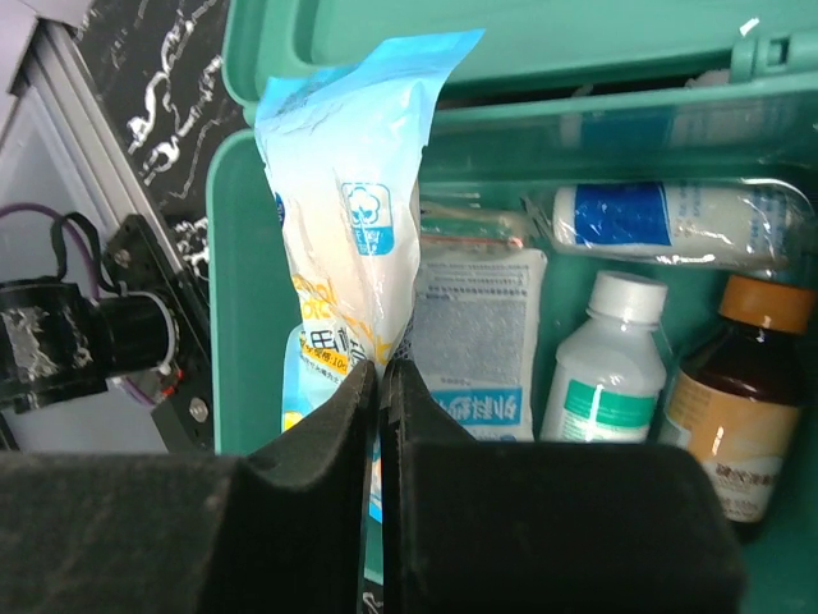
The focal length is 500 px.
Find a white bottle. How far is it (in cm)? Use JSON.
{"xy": [609, 376], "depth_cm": 20.2}
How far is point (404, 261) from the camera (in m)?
0.118
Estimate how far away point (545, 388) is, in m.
0.242
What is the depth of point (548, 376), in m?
0.244
